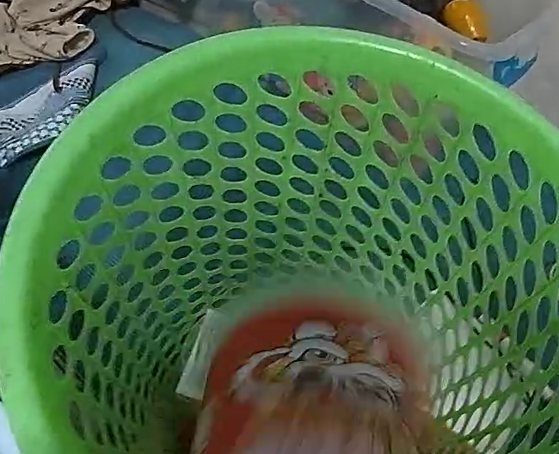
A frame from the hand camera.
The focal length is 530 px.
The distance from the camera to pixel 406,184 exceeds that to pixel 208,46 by 3 inches.
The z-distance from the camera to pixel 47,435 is 6 inches.
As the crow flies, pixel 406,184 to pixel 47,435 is 9 inches.
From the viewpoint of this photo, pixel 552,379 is 9 inches away.
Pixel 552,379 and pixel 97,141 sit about 9 inches from each other.
